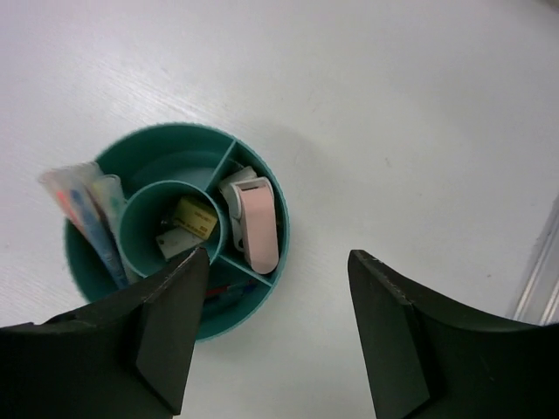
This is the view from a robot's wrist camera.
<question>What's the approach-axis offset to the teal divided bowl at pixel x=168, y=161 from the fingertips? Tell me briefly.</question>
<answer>The teal divided bowl at pixel x=168, y=161 is 129 mm ahead.</answer>
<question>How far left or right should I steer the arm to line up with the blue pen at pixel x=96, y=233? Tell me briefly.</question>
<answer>Just about 117 mm left.</answer>
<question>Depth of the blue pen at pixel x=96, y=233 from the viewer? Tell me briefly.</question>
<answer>221 mm or so.</answer>
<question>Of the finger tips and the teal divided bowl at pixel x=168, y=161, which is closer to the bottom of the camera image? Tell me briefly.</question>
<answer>The finger tips are closer to the bottom edge than the teal divided bowl at pixel x=168, y=161.</answer>
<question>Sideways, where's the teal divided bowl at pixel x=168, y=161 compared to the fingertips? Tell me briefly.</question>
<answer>89 mm left to line up with the teal divided bowl at pixel x=168, y=161.</answer>
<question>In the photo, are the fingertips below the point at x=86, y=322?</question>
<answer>No.</answer>
